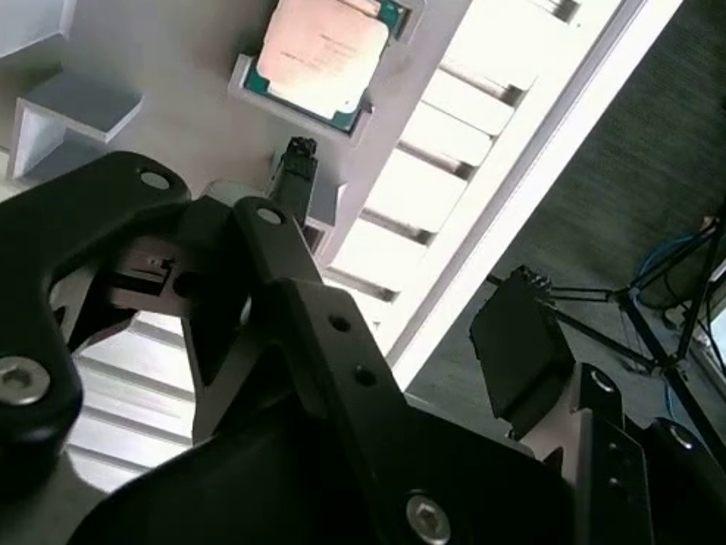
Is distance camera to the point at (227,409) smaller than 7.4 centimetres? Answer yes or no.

no

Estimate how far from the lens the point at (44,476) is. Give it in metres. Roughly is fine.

~0.06 metres

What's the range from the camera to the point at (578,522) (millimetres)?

~75 millimetres

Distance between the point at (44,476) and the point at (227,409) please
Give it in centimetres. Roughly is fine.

~4 centimetres

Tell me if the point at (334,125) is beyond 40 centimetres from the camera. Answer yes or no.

no

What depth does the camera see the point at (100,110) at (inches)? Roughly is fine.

~9 inches

